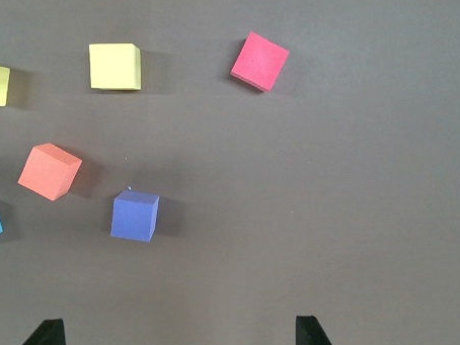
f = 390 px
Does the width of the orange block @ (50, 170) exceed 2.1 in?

Yes

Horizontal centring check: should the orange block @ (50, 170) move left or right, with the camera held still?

Right

